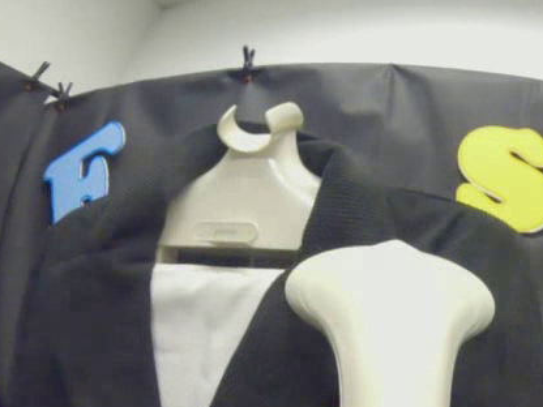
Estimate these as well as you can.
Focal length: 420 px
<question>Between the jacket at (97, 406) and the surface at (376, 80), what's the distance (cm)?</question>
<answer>The distance is about 86.1 centimetres.</answer>
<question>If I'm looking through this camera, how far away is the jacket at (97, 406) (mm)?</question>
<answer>Roughly 224 millimetres from the viewpoint.</answer>
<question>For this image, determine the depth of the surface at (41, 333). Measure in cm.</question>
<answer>Approximately 25.5 centimetres.</answer>
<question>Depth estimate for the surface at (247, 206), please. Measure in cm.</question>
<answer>Depth: 29.7 centimetres.</answer>
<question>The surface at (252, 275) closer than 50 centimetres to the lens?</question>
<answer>yes</answer>
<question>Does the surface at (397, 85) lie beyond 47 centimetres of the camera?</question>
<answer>yes</answer>
